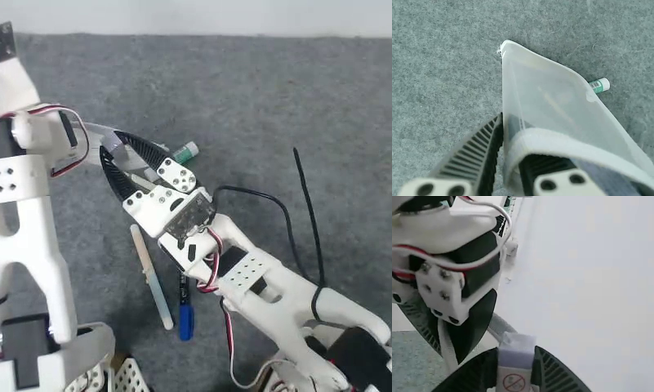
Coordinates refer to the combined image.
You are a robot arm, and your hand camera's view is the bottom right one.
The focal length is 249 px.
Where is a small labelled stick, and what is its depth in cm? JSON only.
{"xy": [513, 386], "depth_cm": 12.2}
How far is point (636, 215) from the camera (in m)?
0.430
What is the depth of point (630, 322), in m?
0.418
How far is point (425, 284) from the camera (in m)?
0.099
